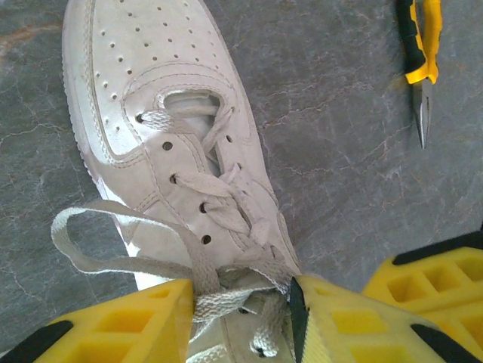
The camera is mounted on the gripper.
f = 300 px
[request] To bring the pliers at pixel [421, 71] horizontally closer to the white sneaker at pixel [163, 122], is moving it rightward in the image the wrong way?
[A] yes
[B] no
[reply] A
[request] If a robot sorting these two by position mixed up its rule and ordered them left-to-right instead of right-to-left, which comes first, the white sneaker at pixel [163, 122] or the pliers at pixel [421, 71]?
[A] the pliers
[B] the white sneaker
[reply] B
